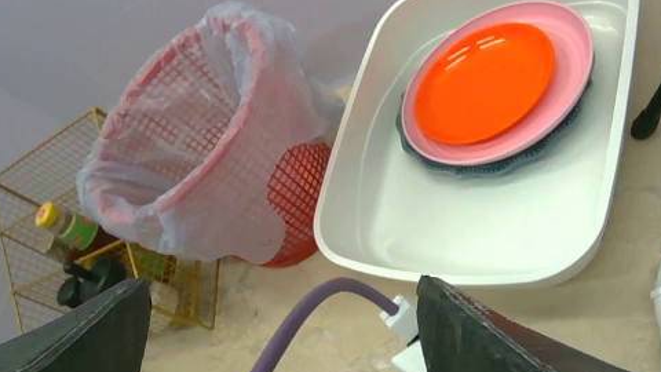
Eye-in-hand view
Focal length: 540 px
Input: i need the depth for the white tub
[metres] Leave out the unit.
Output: 0.599
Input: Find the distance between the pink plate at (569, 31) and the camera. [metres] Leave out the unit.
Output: 0.517
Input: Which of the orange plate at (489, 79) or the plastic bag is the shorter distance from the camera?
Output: orange plate
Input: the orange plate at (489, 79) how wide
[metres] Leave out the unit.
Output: 0.147
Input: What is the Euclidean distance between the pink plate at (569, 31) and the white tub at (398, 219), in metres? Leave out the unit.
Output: 0.248
